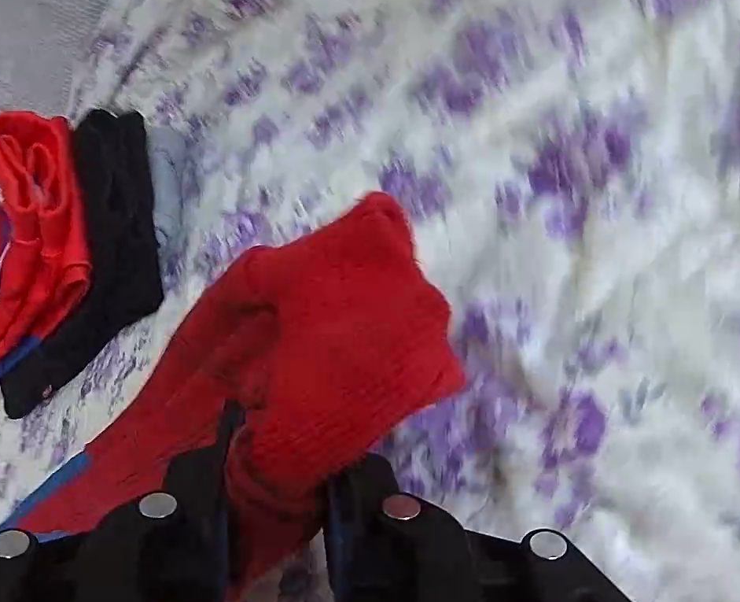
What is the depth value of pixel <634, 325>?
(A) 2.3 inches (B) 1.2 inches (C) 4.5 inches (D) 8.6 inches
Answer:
(C)
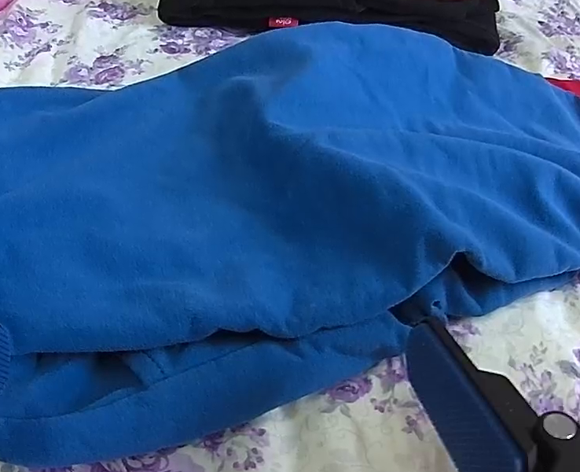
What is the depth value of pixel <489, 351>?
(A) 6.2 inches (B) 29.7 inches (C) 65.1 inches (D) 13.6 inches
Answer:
(A)
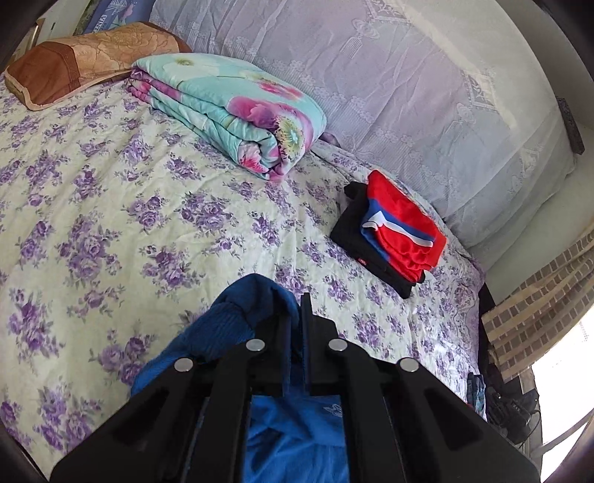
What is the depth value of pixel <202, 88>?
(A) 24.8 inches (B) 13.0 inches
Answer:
(B)
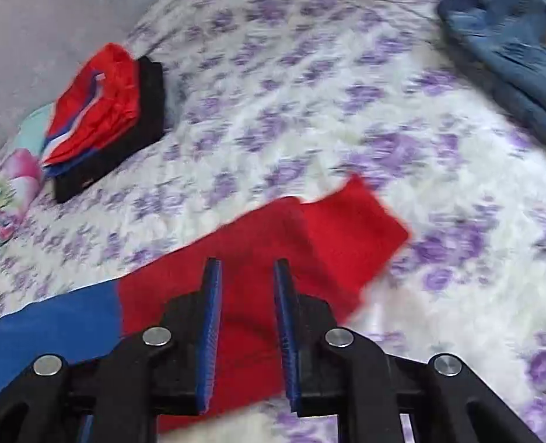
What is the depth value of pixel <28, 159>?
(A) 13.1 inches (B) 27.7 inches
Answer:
(B)
